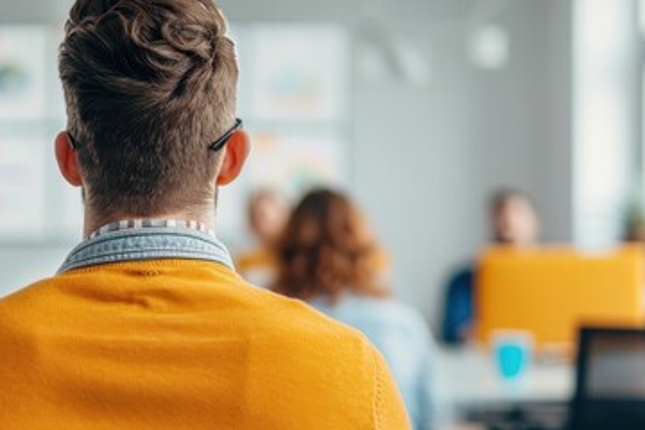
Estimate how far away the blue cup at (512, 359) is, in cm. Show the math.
Edge pixels: (512, 330), (512, 381)
Physical span ≈ 14.8 cm
Span in the image = 381 - 330 = 51 px
Focal length ≈ 1560 px
Distance = focal length · physical span / span in the image = 1560 · 14.8 / 51 = 452.7 cm
